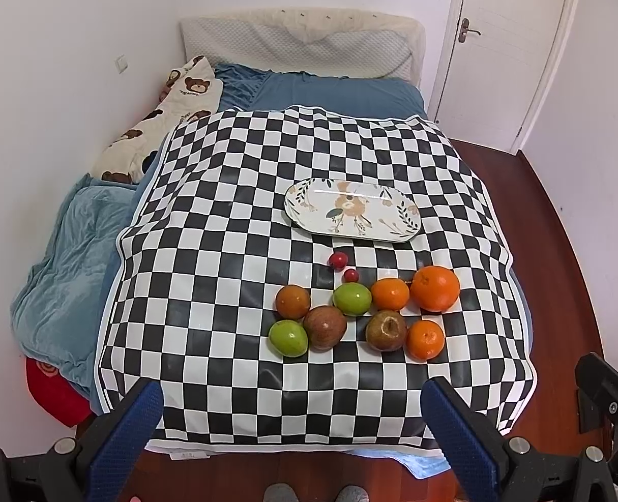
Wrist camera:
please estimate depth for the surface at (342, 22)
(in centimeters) 150.6 cm.
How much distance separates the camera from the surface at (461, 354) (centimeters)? 43.8 cm.
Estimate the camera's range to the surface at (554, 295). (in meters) 1.373 m.
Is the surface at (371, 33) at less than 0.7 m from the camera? No.
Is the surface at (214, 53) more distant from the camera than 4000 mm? No.
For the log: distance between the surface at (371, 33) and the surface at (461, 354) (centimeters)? 186.1 cm.
